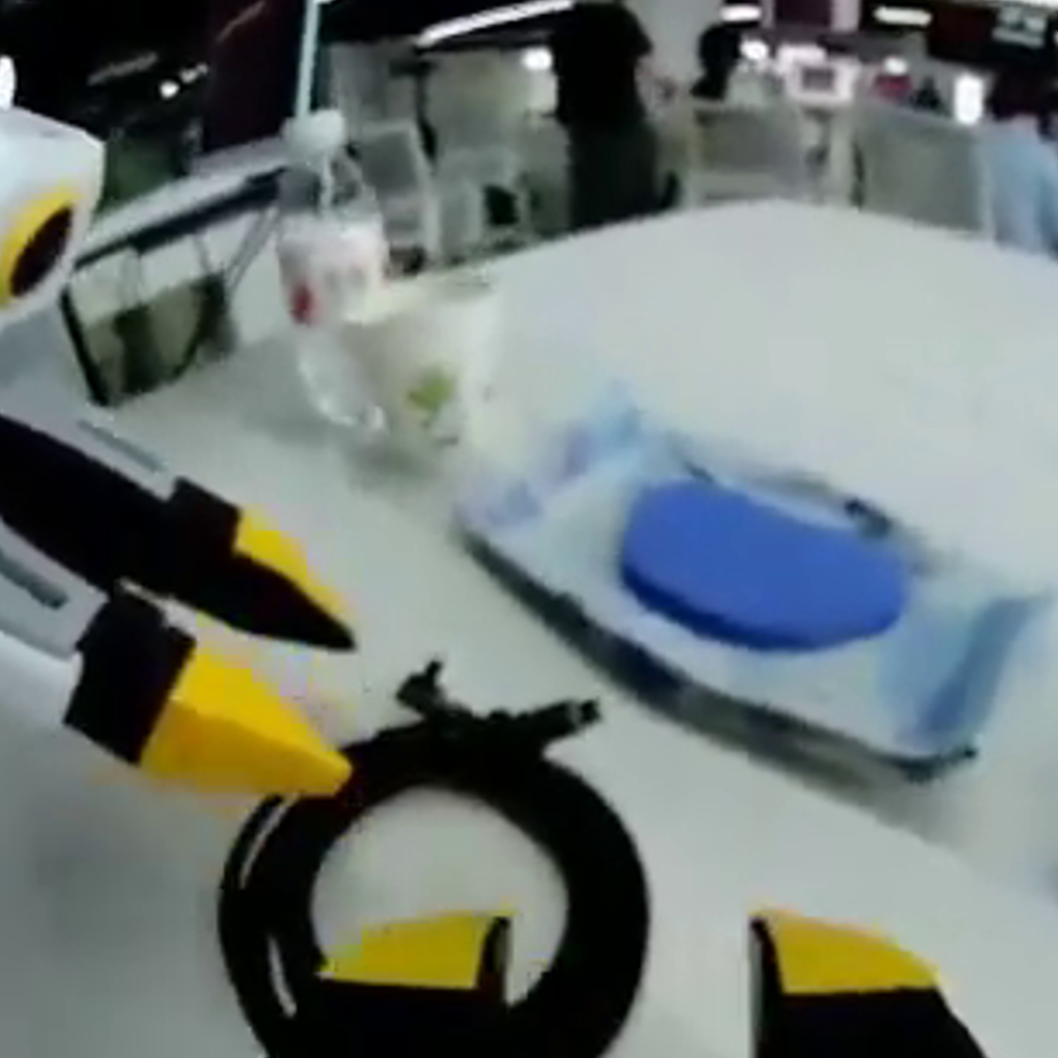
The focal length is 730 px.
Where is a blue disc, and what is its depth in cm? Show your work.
Position in the image: (739, 570)
Opposite edges: (627, 531), (895, 623)
Size in pixels = √((895 - 627)² + (623 - 531)²) = 283 px
True size ≈ 10.1 cm
Depth = focal length · true size / size in pixels = 730 · 10.1 / 283 = 26.1 cm
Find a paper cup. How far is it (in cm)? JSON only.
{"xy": [425, 336], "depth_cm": 28.9}
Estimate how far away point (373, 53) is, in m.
4.167
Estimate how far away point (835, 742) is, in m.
0.189
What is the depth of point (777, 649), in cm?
22.4
